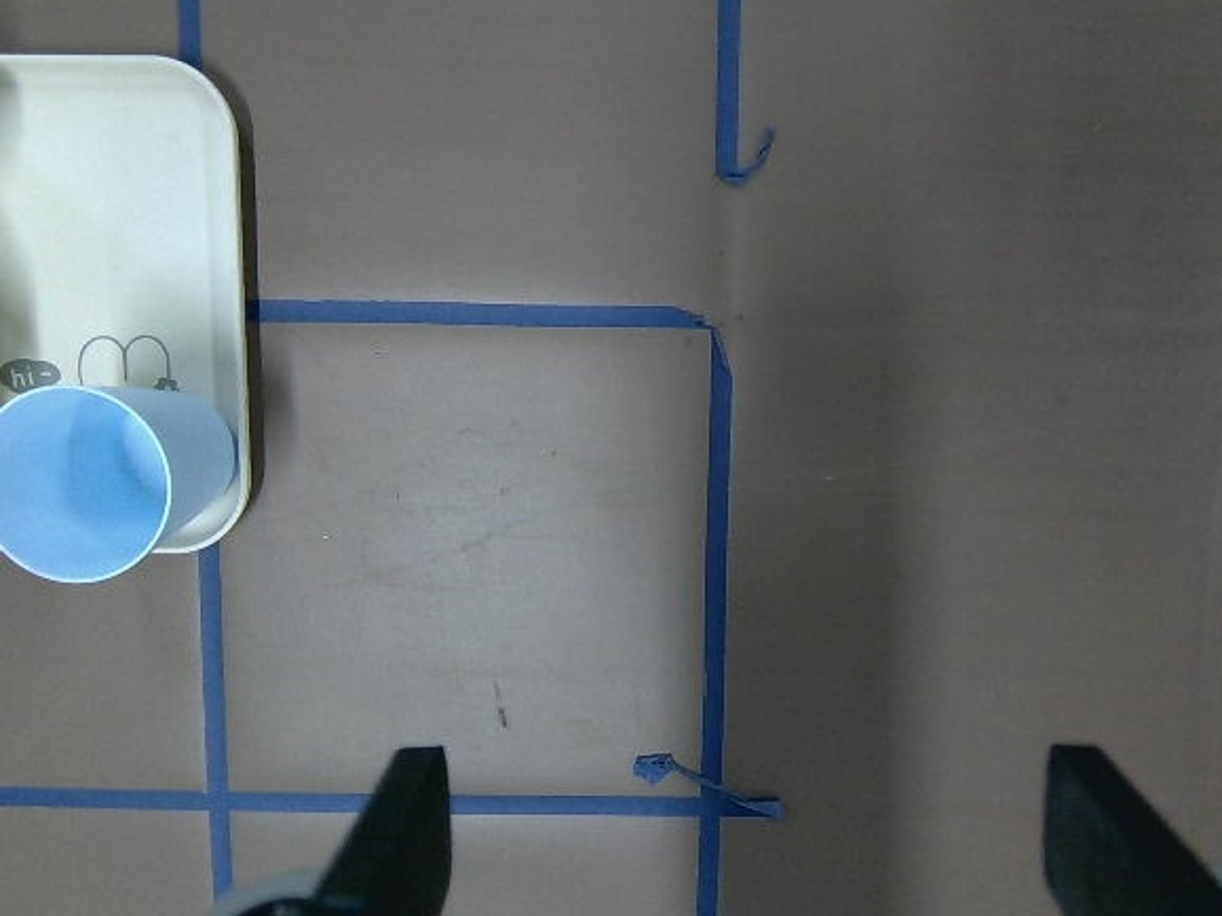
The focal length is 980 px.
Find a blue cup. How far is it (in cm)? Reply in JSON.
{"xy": [106, 467], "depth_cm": 44.2}
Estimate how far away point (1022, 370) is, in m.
0.458
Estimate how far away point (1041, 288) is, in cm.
45.3
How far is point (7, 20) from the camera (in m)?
0.432
